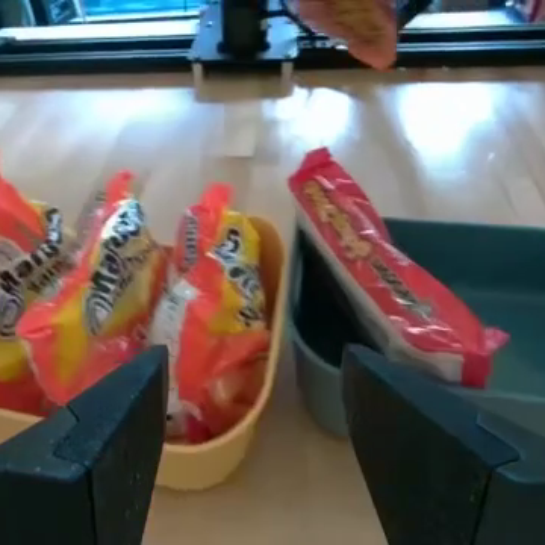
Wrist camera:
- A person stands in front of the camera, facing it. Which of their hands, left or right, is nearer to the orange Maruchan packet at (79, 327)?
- right
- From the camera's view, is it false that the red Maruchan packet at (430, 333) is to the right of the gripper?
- no
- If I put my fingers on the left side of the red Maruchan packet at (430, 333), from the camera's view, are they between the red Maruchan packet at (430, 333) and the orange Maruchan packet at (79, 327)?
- yes
